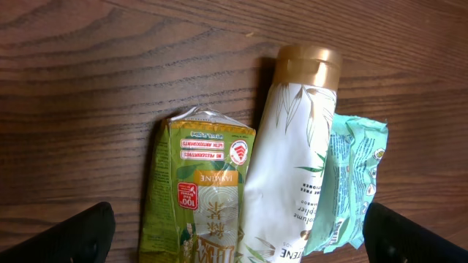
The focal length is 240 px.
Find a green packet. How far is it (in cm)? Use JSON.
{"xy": [203, 141], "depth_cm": 13.1}
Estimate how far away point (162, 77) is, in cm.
16.4
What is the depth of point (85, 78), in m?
0.145
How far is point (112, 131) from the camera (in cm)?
15.2
